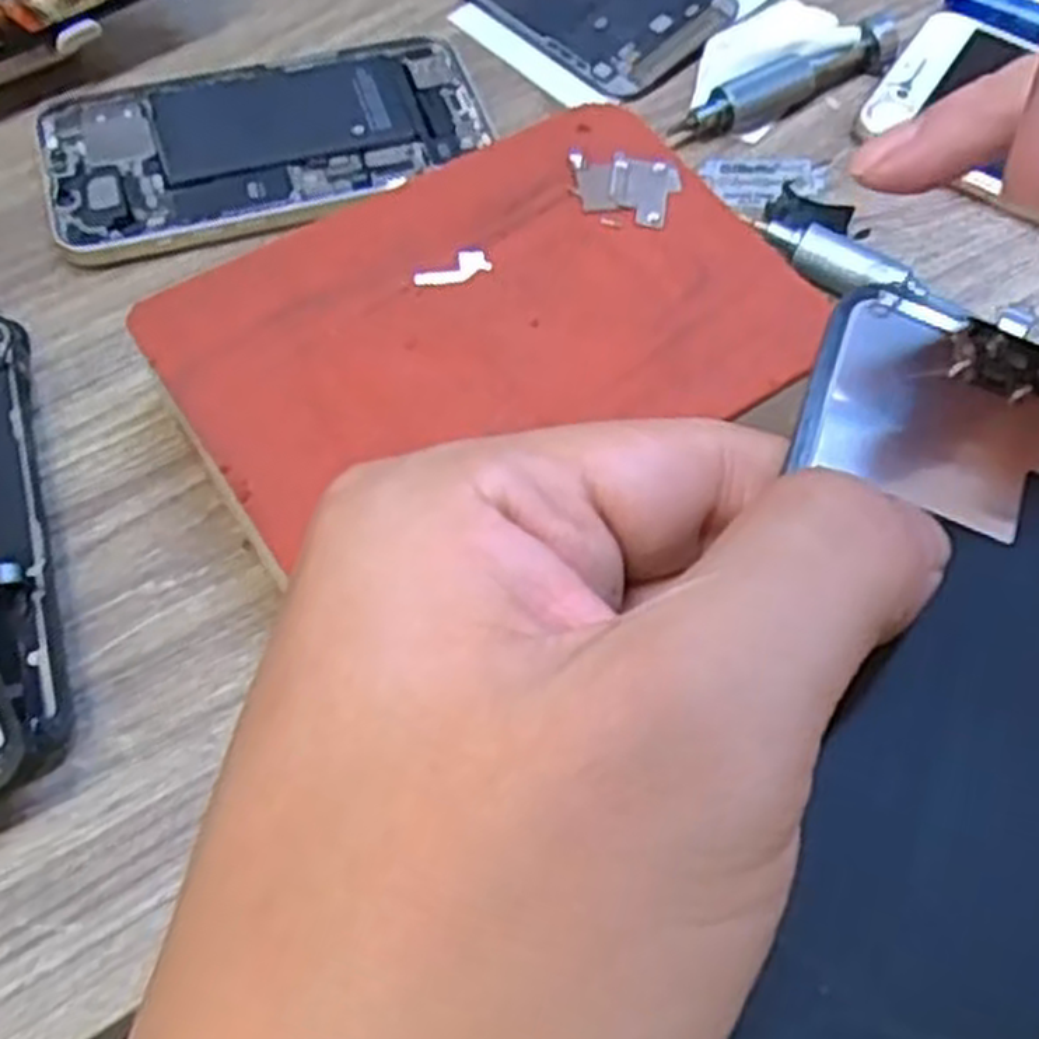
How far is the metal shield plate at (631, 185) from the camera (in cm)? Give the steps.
Edges: (569, 166), (681, 184)
Real size ≈ 3.2 cm
Apparent size = √((681 - 569)² + (184 - 166)²) = 113 px
Focal length ≈ 1100 px
Depth = focal length · real size / apparent size = 1100 · 3.2 / 113 = 31.2 cm
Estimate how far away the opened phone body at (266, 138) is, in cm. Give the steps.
Edges: (45, 189), (480, 103)
Real size ≈ 15.0 cm
Apparent size = √((480 - 45)² + (189 - 103)²) = 443 px
Depth = focal length · real size / apparent size = 1100 · 15.0 / 443 = 37.2 cm
